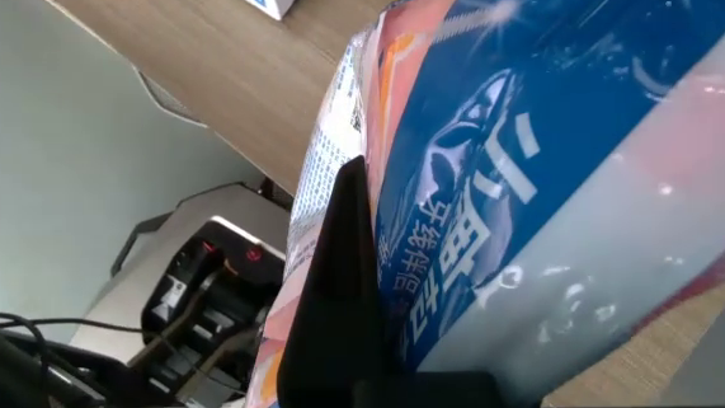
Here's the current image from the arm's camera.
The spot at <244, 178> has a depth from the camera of 114.4cm.
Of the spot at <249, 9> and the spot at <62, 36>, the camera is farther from the spot at <62, 36>.
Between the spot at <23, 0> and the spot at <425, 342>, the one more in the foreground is the spot at <425, 342>.
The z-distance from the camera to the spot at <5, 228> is 116.3cm.
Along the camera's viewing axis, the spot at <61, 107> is 120.4cm out.
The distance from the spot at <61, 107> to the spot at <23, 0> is 39.6cm.
